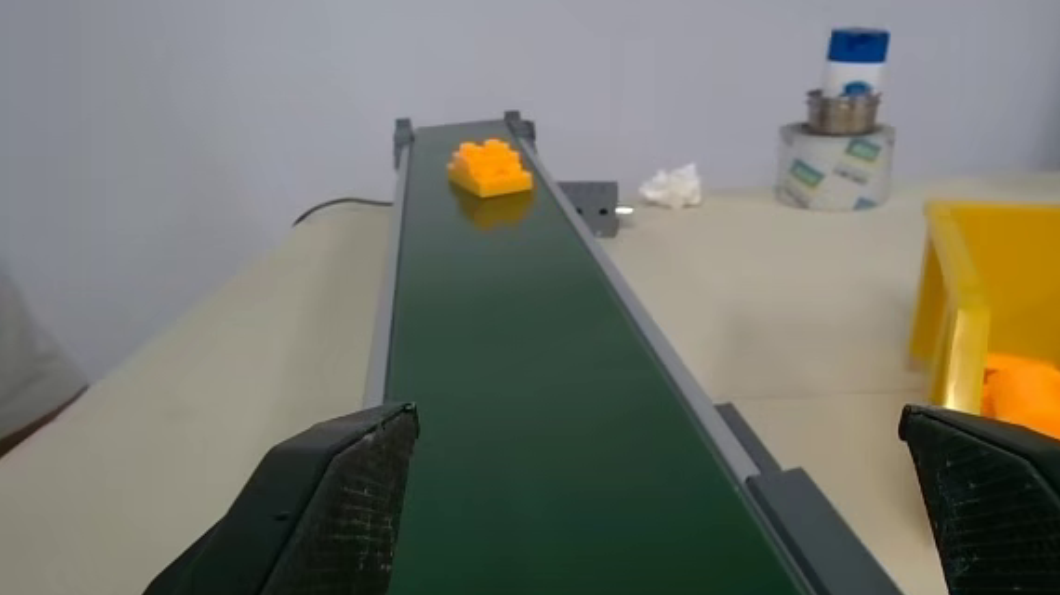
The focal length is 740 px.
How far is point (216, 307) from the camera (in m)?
0.483
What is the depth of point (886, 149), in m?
0.587
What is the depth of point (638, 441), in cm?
18.7
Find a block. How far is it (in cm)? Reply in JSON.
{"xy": [490, 164], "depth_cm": 44.6}
